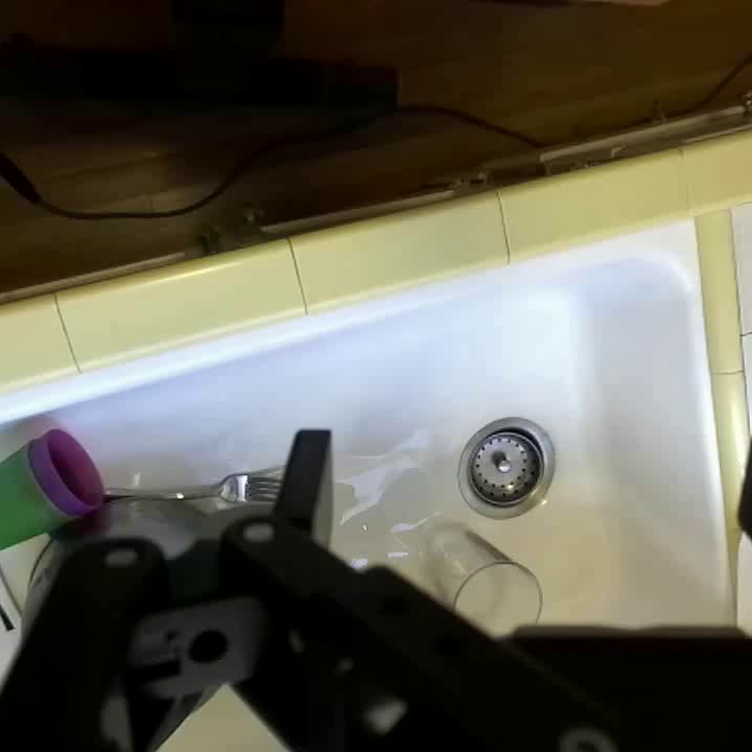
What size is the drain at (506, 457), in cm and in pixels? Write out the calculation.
Real size ≈ 11.1 cm
Opposite edges: (506, 418), (506, 517)
Apparent size = 517 - 418 = 99 px
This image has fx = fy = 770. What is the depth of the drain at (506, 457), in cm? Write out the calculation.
Depth = focal length · real size / apparent size = 770 · 11.1 / 99 = 86.3 cm
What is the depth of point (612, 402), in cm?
79.5
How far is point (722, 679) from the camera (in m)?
0.088
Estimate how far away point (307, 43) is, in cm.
137.6
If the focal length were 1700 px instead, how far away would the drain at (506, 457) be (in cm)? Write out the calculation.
Depth = focal length · real size / apparent size = 1700 · 11.1 / 99 = 190.6 cm
